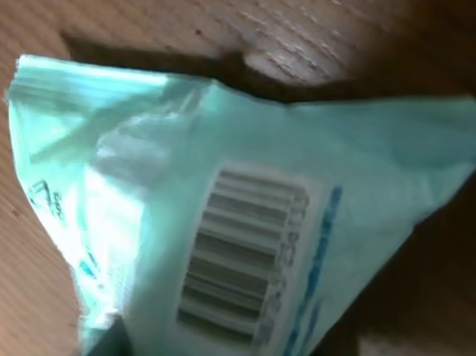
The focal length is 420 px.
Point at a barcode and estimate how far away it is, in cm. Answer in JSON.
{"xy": [248, 231], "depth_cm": 6.5}
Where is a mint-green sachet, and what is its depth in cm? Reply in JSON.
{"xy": [227, 203], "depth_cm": 6.7}
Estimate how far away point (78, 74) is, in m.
0.09
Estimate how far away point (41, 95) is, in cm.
9.3
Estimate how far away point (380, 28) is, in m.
0.06
